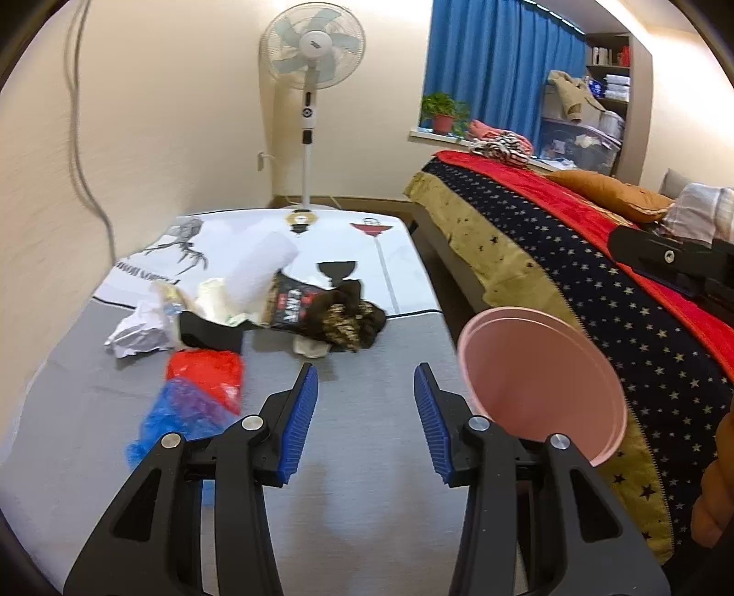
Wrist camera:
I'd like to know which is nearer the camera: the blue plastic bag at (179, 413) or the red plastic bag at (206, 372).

the blue plastic bag

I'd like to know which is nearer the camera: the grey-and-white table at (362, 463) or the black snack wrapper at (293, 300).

the grey-and-white table

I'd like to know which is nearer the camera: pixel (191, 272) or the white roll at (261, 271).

the white roll at (261, 271)

